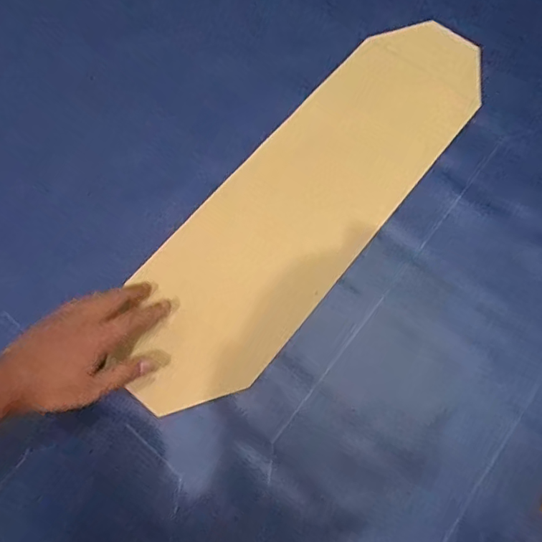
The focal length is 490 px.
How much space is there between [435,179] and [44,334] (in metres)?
0.468

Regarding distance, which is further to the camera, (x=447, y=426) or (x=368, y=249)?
(x=368, y=249)

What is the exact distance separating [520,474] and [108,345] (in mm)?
421

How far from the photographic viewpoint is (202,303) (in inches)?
21.39

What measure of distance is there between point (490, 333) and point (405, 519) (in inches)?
8.25

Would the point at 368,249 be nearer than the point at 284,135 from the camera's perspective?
Yes

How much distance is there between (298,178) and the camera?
0.599 m

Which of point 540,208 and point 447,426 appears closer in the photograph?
point 447,426

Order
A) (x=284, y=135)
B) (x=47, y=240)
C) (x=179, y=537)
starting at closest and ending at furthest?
1. (x=179, y=537)
2. (x=284, y=135)
3. (x=47, y=240)

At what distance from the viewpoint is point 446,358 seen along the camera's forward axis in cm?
51.6

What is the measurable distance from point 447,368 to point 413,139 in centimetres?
29.0

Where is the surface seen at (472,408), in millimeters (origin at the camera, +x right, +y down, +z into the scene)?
(206, 141, 499)

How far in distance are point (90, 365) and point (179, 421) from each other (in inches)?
4.54

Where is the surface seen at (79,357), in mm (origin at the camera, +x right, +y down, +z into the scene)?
(-172, 78, 438)

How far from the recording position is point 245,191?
0.589 m

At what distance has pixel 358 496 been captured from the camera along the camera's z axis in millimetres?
478

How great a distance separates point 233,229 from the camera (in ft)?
1.878

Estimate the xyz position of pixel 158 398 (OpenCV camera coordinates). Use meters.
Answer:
(-0.116, 0.131, 0.502)

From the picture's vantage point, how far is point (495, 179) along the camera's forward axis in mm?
592

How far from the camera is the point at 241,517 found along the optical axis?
0.471 meters

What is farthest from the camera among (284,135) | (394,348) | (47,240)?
(47,240)

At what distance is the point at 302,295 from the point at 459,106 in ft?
1.083

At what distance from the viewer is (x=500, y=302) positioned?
0.535 m
